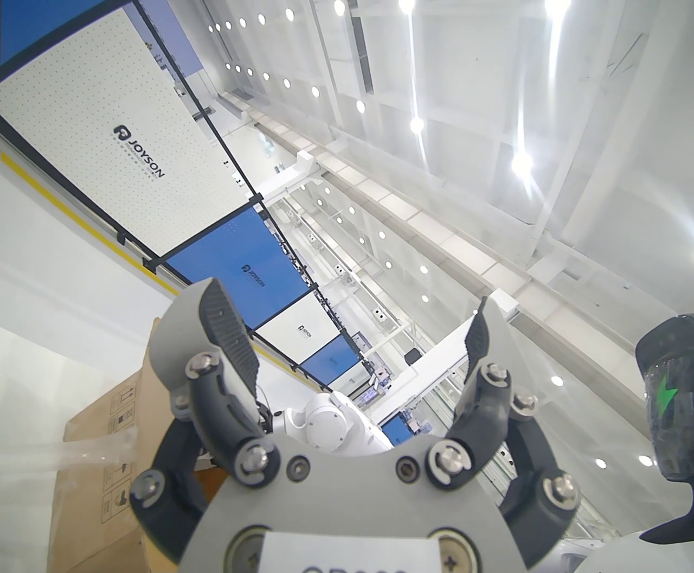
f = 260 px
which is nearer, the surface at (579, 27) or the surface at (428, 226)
the surface at (579, 27)
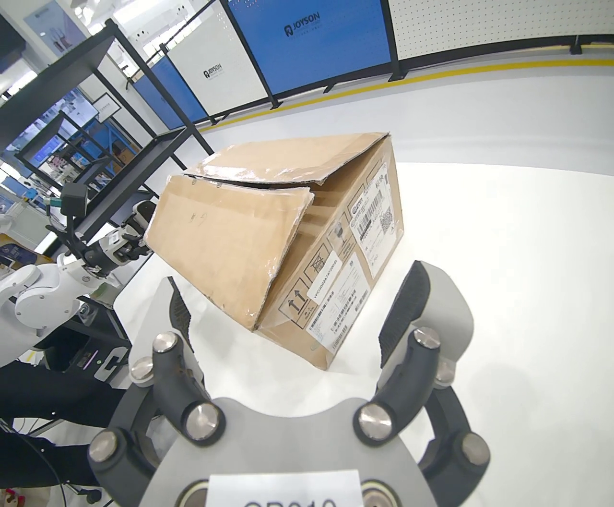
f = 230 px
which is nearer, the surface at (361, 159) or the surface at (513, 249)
the surface at (361, 159)
